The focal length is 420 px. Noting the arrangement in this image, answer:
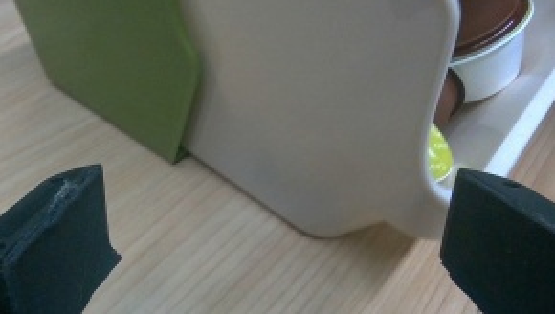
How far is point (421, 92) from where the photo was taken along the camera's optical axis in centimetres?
10.1

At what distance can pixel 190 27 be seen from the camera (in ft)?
0.46

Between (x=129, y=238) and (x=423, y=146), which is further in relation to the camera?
(x=129, y=238)

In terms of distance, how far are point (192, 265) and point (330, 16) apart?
0.358 feet

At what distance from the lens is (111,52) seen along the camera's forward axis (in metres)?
0.18

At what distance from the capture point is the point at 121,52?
172mm

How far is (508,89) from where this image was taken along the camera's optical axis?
187mm

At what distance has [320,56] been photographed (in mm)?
114

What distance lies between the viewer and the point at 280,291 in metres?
0.16

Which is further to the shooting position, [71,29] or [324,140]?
[71,29]

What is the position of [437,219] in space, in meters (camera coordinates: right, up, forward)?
(0.046, -0.018, 0.124)

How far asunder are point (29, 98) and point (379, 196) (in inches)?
8.65

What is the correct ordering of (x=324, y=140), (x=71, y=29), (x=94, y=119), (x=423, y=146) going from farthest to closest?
(x=94, y=119)
(x=71, y=29)
(x=324, y=140)
(x=423, y=146)

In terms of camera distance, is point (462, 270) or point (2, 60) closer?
point (462, 270)

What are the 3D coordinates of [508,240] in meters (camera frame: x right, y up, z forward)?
(0.038, -0.014, 0.072)

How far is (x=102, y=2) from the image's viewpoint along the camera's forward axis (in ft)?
0.53

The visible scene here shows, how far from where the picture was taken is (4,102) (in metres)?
0.24

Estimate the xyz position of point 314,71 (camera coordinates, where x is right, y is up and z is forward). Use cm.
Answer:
(1.0, 2.3, 11.8)

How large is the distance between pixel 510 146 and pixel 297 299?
0.09 m

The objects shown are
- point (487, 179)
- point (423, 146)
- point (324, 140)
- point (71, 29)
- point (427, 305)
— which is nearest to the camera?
point (487, 179)

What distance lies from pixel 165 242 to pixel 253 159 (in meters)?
0.05

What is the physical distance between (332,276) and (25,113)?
197 millimetres

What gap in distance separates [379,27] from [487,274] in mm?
56
